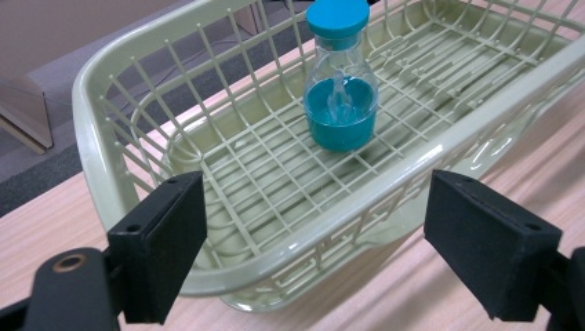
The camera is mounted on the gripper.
<question>Does this frame include the basket? Answer yes or no.</question>
<answer>Yes</answer>
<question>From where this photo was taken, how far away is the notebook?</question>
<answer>I can't see the notebook here.</answer>
<question>Where in the image do you see the bottle, and how far from the camera (in inches)?</question>
<answer>(341, 83), 9.0 inches</answer>
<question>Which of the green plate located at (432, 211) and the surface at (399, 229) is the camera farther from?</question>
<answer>No green plate in view, so I can't say.</answer>
